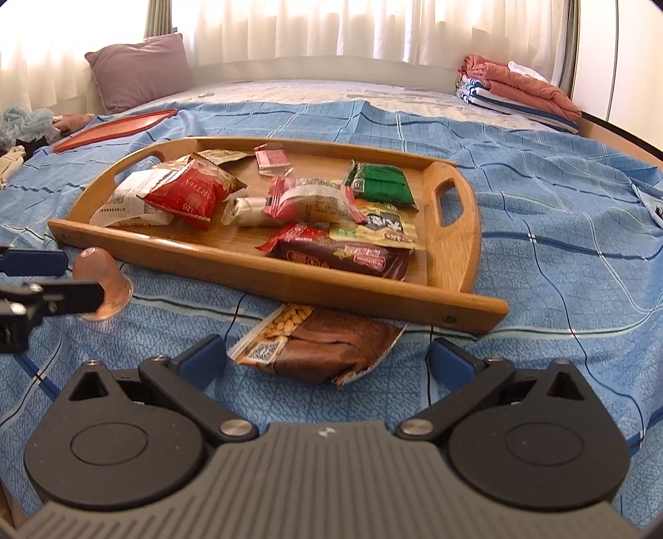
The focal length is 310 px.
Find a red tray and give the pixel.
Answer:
(116, 128)

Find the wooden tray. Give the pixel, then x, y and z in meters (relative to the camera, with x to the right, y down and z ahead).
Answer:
(460, 231), at (0.089, -0.022, 0.196)

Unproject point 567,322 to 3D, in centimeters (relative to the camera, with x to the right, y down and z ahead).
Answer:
(16.1, 4.0, 16.0)

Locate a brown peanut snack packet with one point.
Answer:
(319, 348)

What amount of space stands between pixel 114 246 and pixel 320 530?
8.92 inches

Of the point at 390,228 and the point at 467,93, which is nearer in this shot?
the point at 390,228

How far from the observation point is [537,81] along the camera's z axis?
3.053 ft

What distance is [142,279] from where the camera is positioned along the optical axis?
0.600 ft

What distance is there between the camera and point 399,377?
13.5 cm

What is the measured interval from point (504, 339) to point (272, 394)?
4.98 inches

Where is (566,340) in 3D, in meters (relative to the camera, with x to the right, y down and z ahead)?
(0.148, 0.048, 0.147)

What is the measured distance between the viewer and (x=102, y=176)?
25.5 cm

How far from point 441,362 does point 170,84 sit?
5.978 ft

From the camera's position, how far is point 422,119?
549 millimetres

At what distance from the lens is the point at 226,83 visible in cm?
144.2

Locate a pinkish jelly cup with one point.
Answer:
(101, 277)

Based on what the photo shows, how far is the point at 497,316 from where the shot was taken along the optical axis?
0.145 metres

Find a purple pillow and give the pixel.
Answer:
(138, 76)

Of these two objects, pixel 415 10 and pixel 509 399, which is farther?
pixel 415 10

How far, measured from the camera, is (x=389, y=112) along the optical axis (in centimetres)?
58.7

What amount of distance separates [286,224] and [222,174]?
87 millimetres

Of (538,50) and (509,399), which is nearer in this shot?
(509,399)
